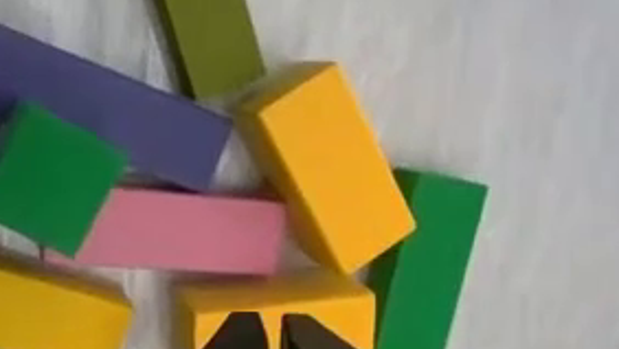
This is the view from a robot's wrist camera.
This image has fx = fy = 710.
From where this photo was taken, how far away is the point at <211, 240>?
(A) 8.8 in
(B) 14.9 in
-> A
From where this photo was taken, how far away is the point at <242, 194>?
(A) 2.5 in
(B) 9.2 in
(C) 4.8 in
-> B
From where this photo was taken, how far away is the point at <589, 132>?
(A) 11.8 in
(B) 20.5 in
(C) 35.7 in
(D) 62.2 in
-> A
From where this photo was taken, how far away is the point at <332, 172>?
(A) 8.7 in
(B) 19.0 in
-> A
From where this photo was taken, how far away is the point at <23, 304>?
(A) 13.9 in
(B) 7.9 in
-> B
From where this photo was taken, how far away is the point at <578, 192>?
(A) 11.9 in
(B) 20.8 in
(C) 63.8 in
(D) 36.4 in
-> A
